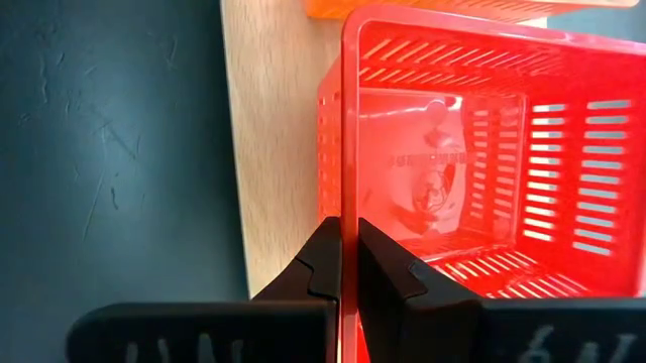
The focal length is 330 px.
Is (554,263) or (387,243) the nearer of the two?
(387,243)

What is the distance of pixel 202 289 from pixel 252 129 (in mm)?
194

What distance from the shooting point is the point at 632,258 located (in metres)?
0.157

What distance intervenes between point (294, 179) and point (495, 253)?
0.139m

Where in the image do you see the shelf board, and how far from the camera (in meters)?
[273, 151], 0.151 meters

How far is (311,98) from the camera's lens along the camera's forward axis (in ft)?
0.505

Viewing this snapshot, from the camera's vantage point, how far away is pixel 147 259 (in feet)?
0.878

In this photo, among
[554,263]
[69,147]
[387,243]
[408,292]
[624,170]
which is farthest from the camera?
[69,147]

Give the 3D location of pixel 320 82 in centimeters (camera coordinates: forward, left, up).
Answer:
(15.5, 0.1, 4.6)

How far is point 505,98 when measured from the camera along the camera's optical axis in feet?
0.672

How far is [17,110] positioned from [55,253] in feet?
0.358

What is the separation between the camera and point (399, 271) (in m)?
0.069

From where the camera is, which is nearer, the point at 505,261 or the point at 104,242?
the point at 505,261

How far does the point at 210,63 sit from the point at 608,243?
29.6cm

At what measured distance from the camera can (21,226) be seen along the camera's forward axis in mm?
239

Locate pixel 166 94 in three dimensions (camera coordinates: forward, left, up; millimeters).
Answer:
(266, 127, 69)

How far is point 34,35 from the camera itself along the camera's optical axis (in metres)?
0.236

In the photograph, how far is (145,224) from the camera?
26.6 centimetres
